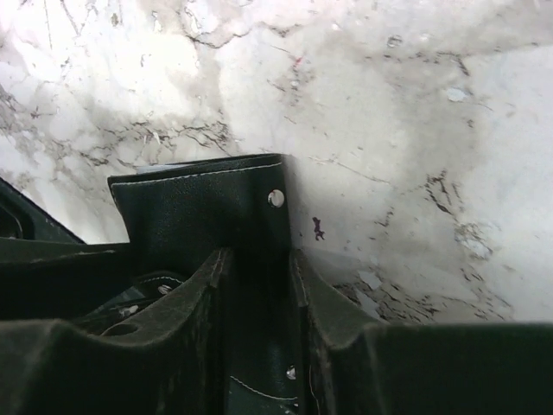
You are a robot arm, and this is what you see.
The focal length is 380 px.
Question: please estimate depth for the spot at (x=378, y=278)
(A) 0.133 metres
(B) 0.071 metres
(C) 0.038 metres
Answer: A

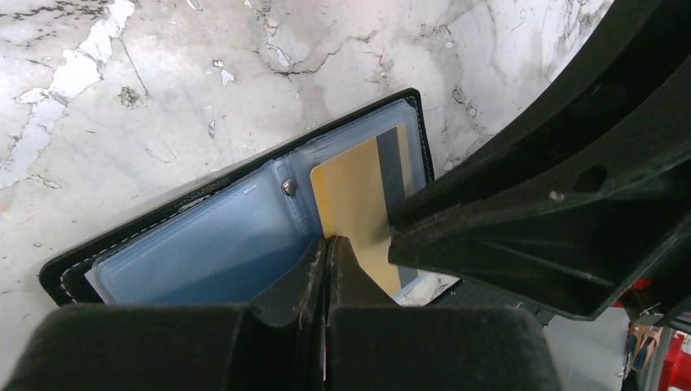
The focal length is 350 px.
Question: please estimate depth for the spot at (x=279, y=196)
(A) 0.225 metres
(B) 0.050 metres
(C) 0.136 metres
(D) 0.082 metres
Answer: C

